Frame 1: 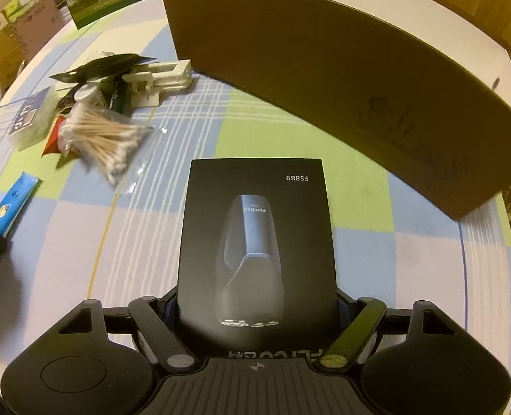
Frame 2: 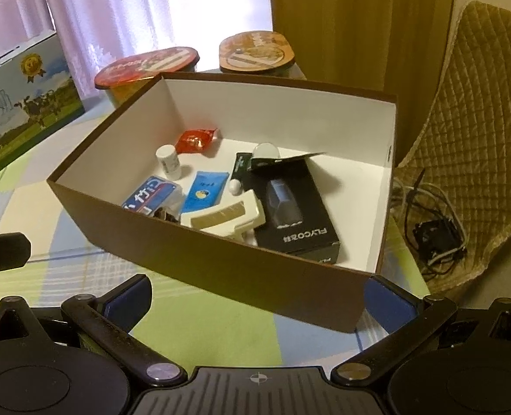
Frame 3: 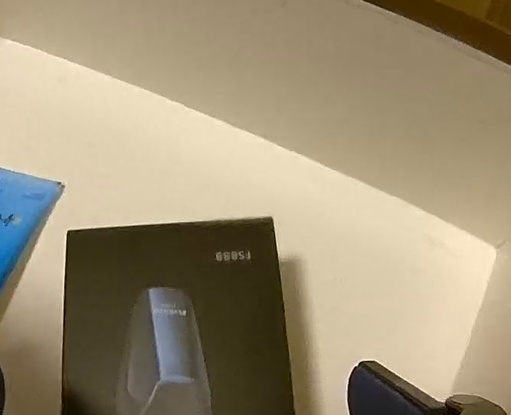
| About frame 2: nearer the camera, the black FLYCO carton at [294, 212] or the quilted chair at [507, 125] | black FLYCO carton |
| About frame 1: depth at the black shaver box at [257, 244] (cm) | 11.3 |
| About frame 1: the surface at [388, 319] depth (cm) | 7.9 |
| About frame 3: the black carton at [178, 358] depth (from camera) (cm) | 18.7 |
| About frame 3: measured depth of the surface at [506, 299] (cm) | 22.2 |
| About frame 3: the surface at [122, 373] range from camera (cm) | 18.4 |
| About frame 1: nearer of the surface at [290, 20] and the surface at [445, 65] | surface at [445, 65] |
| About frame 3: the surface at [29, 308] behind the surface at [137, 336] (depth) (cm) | 4.6 |
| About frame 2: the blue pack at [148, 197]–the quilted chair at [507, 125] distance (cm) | 69.5 |
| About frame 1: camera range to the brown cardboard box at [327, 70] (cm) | 16.5 |
